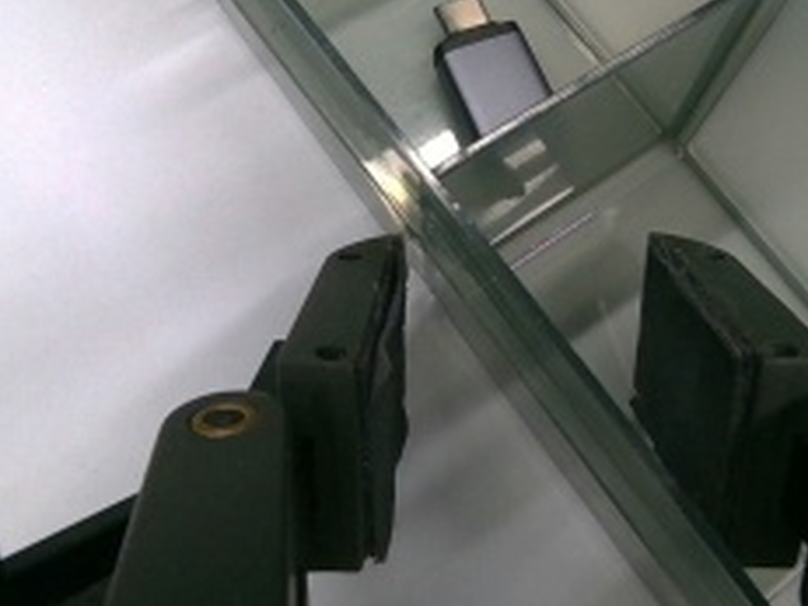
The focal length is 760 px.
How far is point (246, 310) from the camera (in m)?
0.111
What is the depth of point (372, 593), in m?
0.100
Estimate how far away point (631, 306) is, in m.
0.113
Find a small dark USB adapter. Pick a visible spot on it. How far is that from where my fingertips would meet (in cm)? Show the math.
Where the fingertips would meet: pixel (544, 344), depth ~ 11.2 cm
Small dark USB adapter: pixel (487, 68), depth ~ 11.5 cm
Ahead = object depth - fingertip depth = 11.5 - 11.2 = 0.3 cm
Right of the fingertips ~ -0.8 cm
Down from the fingertips ~ -4.2 cm
Distance = sqrt(ahead**2 + right**2 + down**2) = sqrt(0.3**2 + (-0.8)**2 + (-4.2)**2) = 4.3 cm
